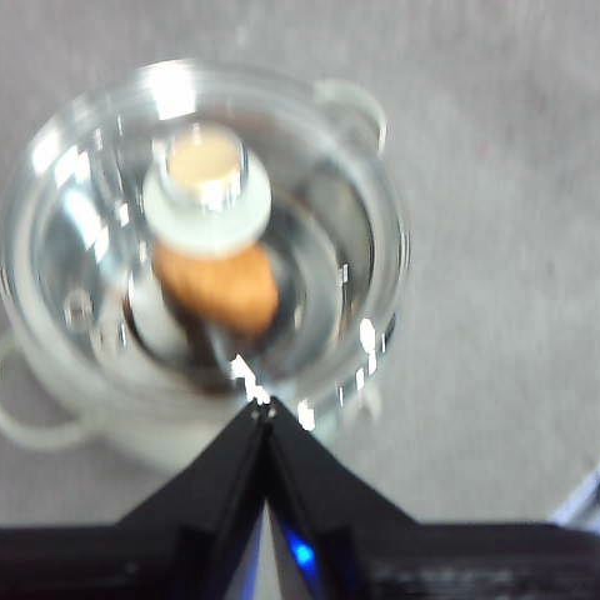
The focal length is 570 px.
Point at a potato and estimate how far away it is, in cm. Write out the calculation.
Location: (220, 288)
Edges: (165, 290), (277, 291)
Apparent size = sqrt((277 - 165)^2 + (291 - 290)^2) = 112 px
True size: about 7.7 cm
Distance from the camera = focal length * true size / apparent size = 570 * 7.7 / 112 = 39.2 cm
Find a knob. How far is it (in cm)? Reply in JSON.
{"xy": [208, 190], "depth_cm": 28.4}
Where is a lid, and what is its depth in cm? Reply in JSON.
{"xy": [69, 188], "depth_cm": 36.7}
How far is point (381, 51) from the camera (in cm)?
59.6
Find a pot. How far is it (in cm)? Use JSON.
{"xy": [78, 373], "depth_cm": 30.5}
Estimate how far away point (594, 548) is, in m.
0.054
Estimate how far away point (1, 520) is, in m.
0.400
